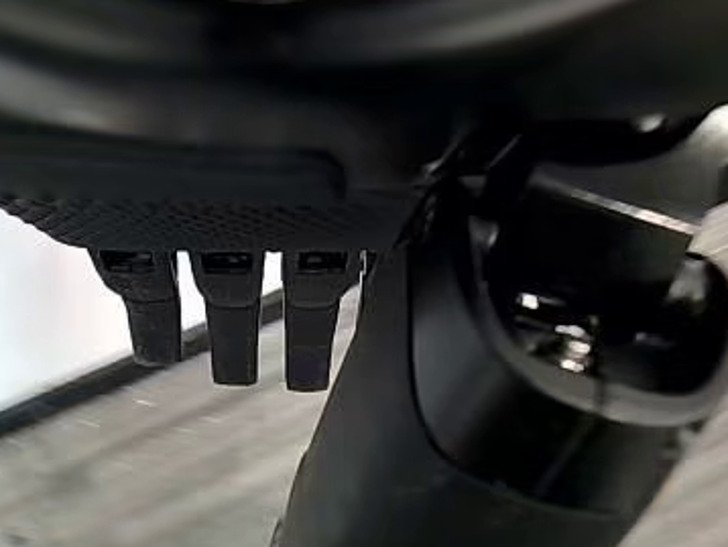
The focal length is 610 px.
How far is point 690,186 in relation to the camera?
0.062 meters

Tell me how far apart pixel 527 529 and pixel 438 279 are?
2.9 cm

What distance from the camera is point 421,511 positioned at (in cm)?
7.0

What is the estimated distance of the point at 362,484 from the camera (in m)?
0.075

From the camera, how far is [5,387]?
0.550 metres

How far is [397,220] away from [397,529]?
37 millimetres

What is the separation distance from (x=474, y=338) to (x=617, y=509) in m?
0.025

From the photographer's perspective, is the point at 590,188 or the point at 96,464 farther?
the point at 96,464

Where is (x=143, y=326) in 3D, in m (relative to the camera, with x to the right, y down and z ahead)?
(-0.054, 0.013, 0.145)

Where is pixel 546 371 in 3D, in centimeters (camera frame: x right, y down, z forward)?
(1.7, 0.9, 5.9)

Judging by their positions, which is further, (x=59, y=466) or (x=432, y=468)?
(x=59, y=466)

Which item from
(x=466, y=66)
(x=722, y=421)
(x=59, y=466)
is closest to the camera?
(x=466, y=66)

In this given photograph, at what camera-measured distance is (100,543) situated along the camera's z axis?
53.5 centimetres

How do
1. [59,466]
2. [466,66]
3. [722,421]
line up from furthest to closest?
1. [722,421]
2. [59,466]
3. [466,66]

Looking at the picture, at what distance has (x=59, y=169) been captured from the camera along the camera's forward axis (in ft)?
0.183

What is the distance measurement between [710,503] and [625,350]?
2.341 ft

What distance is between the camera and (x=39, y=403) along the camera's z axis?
57.2cm

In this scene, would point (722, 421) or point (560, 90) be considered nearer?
point (560, 90)

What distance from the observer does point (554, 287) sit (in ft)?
0.213

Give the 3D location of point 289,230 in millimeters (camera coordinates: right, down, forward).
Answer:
(-10, -5, 79)

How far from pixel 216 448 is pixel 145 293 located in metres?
0.493

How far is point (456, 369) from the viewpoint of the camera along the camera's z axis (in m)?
0.062

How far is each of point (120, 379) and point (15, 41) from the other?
60.3 centimetres
